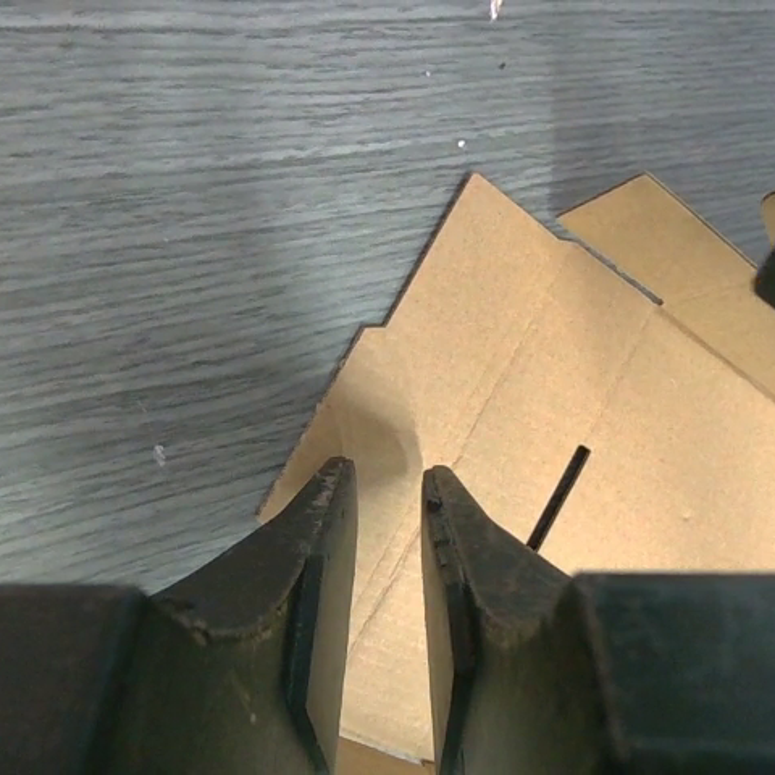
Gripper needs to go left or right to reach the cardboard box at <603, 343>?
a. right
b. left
a
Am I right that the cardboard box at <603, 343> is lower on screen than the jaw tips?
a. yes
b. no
b
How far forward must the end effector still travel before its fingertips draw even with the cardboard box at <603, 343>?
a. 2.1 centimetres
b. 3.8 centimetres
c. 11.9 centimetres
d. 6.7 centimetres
b
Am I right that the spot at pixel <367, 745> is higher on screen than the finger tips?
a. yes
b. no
b
